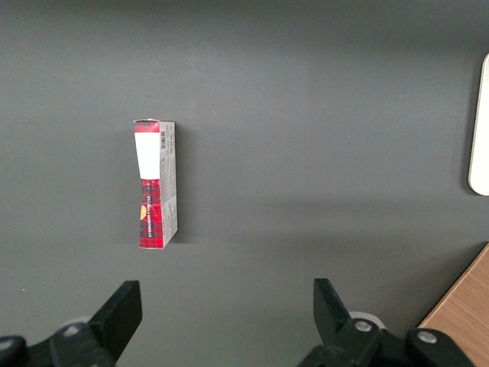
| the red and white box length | 199 mm. |
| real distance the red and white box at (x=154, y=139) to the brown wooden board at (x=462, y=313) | 610 mm. |
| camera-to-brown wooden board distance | 531 mm. |
